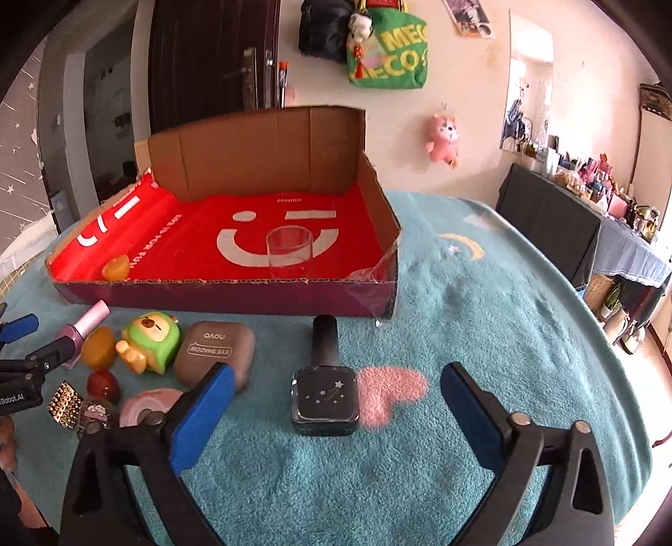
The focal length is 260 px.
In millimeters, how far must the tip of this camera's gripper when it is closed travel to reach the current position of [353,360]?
30

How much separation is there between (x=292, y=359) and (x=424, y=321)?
0.099 meters

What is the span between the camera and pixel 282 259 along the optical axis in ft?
0.663

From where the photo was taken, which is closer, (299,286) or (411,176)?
(299,286)

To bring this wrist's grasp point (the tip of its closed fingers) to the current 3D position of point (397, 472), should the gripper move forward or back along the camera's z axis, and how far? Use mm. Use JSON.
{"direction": "back", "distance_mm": 27}

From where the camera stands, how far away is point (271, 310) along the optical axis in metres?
0.177

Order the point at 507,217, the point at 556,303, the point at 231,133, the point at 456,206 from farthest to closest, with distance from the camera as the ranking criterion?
1. the point at 507,217
2. the point at 456,206
3. the point at 231,133
4. the point at 556,303

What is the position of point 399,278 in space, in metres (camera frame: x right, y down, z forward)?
(0.055, -0.011, 0.221)

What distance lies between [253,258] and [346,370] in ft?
0.504

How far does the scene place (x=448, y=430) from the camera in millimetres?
118

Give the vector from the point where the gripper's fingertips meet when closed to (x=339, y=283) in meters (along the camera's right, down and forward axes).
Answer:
(0.001, -0.041, 0.020)

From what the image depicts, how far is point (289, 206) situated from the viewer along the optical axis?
1.113 ft

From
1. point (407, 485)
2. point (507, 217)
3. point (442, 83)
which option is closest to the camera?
point (407, 485)

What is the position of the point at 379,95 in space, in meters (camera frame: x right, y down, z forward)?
(0.188, -0.856, 0.874)

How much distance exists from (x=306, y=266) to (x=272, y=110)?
25.1 centimetres

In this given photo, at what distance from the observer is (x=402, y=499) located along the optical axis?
90 millimetres

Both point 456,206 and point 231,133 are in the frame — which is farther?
point 456,206

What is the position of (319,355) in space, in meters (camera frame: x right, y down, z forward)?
(-0.010, 0.036, 0.143)

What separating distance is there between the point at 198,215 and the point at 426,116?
3.579ft

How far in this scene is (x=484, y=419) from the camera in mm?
66

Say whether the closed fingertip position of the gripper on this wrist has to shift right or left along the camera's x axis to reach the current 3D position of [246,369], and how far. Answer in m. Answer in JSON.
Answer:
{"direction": "left", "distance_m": 0.053}

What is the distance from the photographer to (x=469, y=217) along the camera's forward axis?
35.5 centimetres

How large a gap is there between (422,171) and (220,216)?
1078 millimetres

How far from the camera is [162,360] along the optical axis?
0.422 ft

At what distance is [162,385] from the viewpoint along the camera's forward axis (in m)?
0.131

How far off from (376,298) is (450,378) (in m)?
0.078

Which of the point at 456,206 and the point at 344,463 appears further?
the point at 456,206
